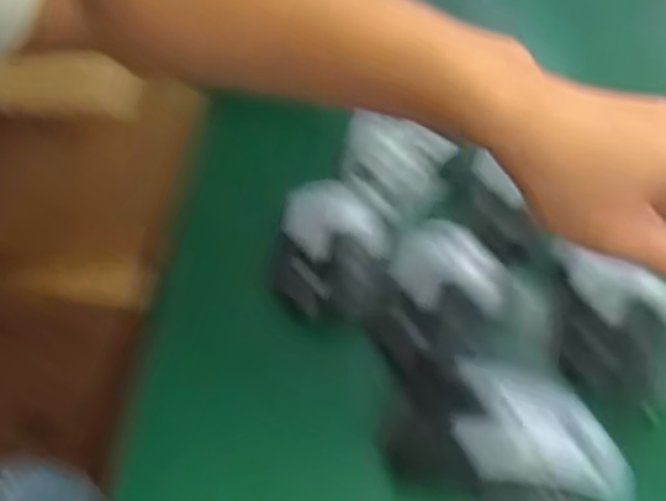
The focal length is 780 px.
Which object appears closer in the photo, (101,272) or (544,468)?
(544,468)

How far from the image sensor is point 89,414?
0.848 m

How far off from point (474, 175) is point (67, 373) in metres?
0.532

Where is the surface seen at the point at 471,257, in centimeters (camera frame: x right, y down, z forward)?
(8.8, 0.4, 49.5)

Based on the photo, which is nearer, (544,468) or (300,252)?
(544,468)

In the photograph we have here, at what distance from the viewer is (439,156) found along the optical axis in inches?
21.61

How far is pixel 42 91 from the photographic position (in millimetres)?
511

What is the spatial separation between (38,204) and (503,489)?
471mm

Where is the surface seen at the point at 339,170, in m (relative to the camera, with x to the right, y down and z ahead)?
(0.005, -0.058, 0.567)

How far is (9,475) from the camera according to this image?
51.2 centimetres

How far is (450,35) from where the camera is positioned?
1.226 ft

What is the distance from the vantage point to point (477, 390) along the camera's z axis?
0.422 meters

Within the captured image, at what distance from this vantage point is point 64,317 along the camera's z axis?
2.687ft

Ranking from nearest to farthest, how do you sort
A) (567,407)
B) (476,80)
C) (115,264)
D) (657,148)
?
(657,148) < (476,80) < (567,407) < (115,264)

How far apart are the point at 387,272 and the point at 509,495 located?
0.158m

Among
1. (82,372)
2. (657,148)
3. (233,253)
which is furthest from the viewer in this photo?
(82,372)

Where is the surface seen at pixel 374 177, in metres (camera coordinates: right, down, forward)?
(0.030, -0.054, 0.573)

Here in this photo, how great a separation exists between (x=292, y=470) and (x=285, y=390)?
5.1 cm

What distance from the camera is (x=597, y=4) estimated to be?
1.004 m

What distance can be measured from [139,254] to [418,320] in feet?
0.931

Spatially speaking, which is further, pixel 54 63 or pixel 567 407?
pixel 54 63

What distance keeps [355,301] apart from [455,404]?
0.094 metres

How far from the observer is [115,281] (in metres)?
0.694
